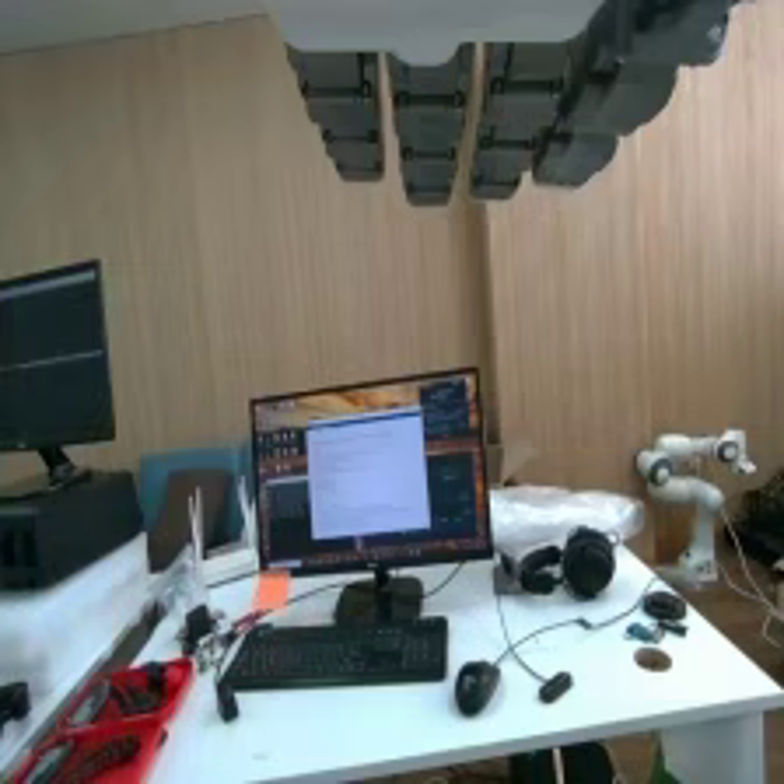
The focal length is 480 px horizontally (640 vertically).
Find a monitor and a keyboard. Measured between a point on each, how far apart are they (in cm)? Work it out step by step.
Monitor: at (369, 474), depth ≈ 109.3 cm
Keyboard: at (337, 652), depth ≈ 94.8 cm
Gap across the image ≈ 25.4 cm
Depth gap = 109.3 − 94.8 = 14.5 cm
Distance = √(gap across the image² + depth gap²) = √(25.4² + 14.5²) = 29.2 cm
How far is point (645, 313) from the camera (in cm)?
250.9
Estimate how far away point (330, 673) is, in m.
0.896
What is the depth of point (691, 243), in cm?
249.8
